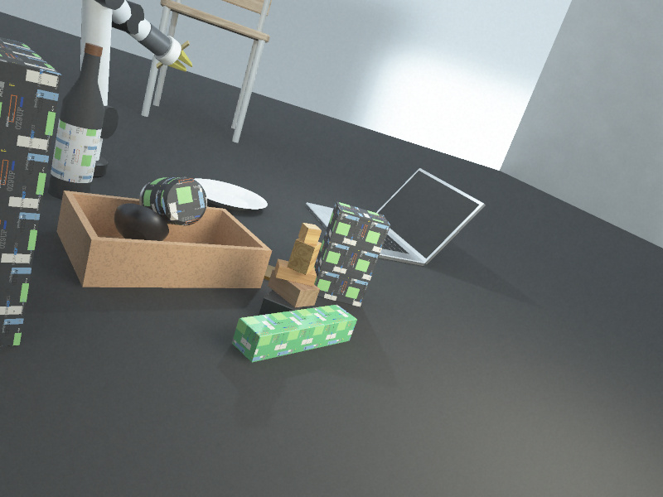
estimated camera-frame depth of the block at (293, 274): 83 centimetres.
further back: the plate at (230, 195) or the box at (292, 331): The plate.
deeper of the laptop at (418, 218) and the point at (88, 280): The laptop at (418, 218).
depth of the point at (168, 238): 101 centimetres.
